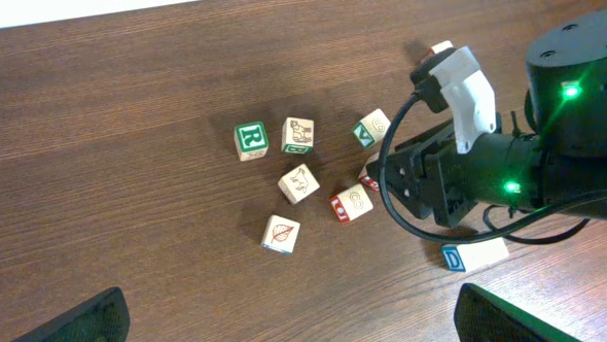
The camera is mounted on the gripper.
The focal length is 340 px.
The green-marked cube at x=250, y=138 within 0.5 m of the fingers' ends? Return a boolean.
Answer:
true
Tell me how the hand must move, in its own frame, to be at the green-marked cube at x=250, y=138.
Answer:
left: 0.045 m / down: 0.037 m / forward: 0.264 m
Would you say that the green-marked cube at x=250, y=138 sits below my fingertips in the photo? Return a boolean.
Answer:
false
